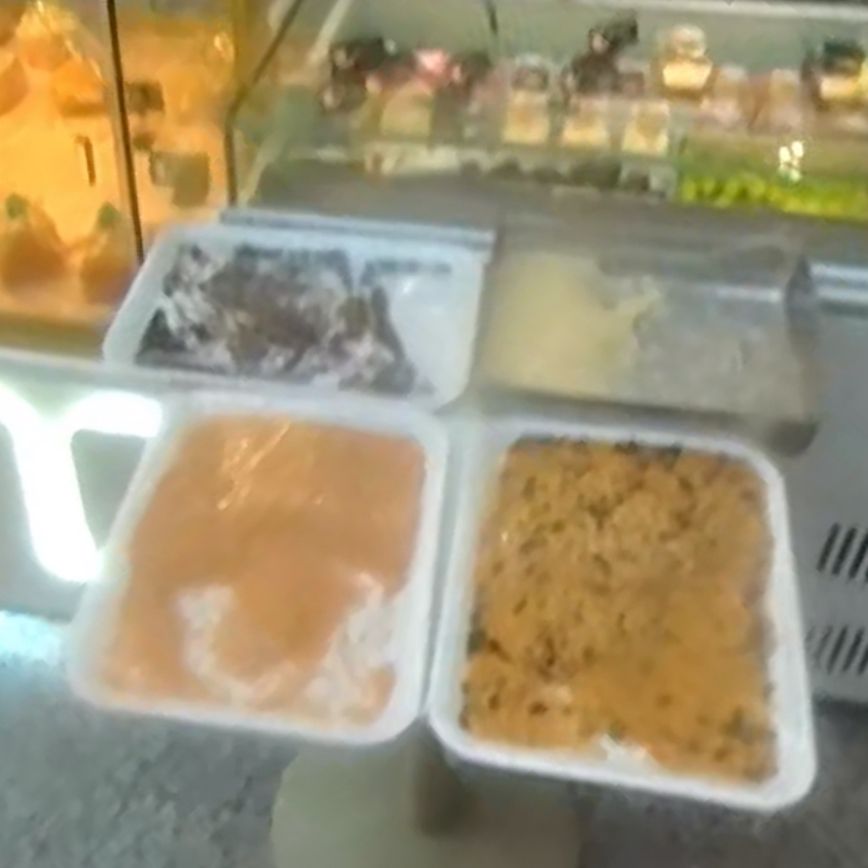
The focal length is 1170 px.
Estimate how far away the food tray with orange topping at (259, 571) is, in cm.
107.3
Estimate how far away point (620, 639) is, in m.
0.966
